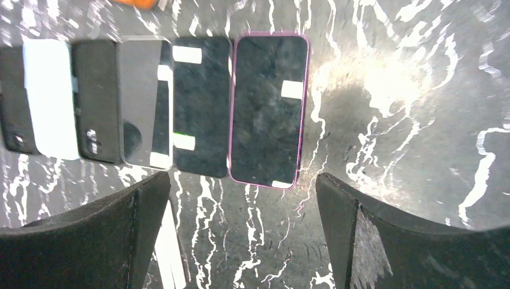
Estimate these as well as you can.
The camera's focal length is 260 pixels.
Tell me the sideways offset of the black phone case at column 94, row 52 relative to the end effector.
left 183 millimeters
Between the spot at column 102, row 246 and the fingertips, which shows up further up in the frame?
the fingertips
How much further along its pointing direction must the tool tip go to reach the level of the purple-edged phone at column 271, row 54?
approximately 143 millimeters
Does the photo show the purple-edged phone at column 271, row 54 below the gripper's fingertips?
no
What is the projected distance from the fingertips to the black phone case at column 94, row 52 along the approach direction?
approximately 207 millimeters
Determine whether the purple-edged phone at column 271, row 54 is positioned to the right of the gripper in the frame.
yes
